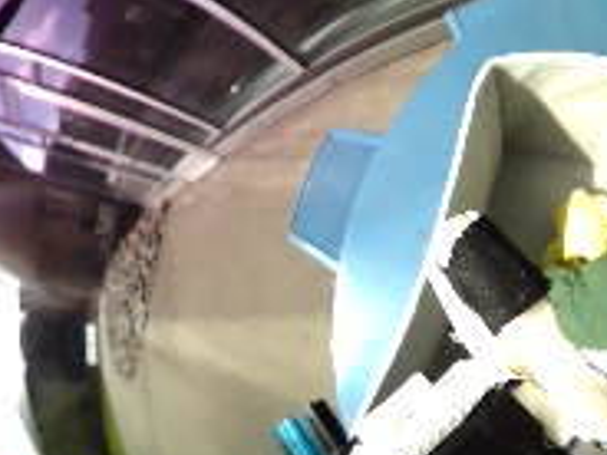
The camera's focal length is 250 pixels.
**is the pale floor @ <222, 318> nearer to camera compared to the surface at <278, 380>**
Nope.

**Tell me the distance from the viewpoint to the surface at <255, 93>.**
About 1.85m.

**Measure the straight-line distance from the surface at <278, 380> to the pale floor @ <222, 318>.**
About 0.84m.

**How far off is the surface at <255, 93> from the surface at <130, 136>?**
About 1.68m.

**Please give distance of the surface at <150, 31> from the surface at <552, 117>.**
About 2.05m.

